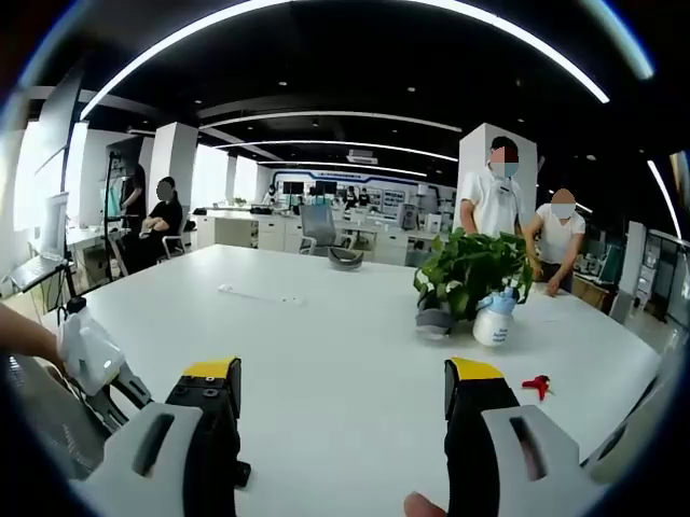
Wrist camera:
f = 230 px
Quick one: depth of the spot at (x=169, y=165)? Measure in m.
2.6
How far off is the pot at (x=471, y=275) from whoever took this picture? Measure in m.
0.5
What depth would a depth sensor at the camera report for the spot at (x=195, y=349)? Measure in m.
0.4
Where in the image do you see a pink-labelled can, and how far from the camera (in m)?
no pink-labelled can in view
